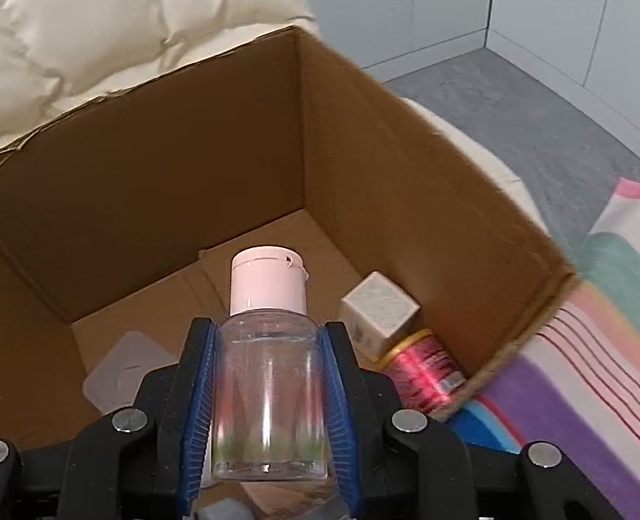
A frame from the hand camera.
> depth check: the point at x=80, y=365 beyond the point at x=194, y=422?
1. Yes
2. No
1
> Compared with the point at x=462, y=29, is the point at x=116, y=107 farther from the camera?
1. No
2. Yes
1
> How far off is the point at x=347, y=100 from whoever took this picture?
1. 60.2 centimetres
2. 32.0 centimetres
2
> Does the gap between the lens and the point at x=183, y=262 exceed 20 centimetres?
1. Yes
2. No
1
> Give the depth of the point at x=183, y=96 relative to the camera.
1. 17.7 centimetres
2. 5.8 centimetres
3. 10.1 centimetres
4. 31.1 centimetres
4
